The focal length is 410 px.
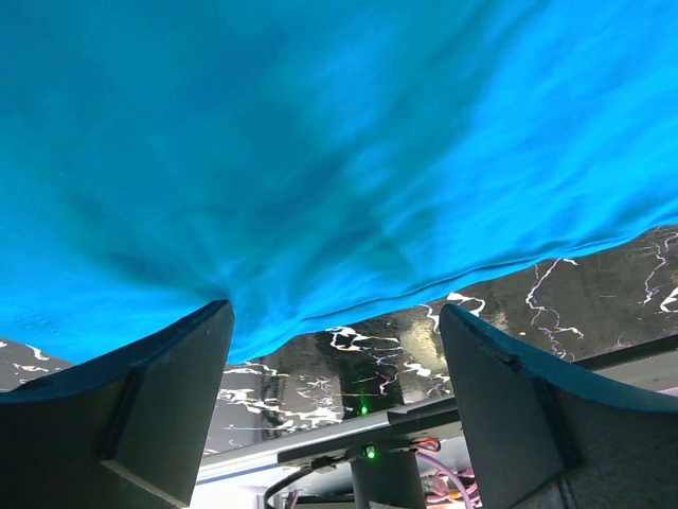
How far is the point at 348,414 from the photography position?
319mm

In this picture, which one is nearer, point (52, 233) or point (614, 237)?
point (52, 233)

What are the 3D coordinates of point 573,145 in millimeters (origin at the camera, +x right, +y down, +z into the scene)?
(64, -31, 113)

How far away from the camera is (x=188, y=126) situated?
0.09m

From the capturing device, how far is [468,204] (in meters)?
0.13

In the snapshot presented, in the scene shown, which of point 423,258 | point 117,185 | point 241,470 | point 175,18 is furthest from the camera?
point 241,470

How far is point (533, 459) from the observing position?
7.8 centimetres

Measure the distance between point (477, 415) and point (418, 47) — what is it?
0.09 m

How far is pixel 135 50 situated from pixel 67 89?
1.7cm

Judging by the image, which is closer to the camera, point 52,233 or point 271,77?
point 271,77

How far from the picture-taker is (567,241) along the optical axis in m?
0.15

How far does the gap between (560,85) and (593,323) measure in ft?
0.58

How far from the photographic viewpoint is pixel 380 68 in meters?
0.09

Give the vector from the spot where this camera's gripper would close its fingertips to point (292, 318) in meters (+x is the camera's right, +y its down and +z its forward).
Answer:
(-0.016, 0.004, 0.010)

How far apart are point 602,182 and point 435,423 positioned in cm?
29.3

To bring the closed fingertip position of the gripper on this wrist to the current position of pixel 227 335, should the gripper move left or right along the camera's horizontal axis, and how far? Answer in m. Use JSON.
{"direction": "left", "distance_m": 0.037}

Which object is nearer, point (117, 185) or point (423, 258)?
point (117, 185)

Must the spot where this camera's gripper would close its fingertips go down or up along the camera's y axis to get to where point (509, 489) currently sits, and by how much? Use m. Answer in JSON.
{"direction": "down", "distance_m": 0.031}

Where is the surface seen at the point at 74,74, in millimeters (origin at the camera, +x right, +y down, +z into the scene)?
(-51, -36, 79)

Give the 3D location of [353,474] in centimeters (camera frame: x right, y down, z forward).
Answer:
(1.2, 19.6, 37.2)

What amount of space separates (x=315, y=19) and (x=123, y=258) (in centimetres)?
8.7

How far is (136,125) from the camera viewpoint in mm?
90

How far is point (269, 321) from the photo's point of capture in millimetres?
158

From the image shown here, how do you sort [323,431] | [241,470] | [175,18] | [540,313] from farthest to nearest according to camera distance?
1. [241,470]
2. [323,431]
3. [540,313]
4. [175,18]

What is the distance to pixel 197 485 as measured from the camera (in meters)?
0.47

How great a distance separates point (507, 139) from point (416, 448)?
361 mm

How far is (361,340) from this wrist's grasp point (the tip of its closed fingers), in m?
0.06
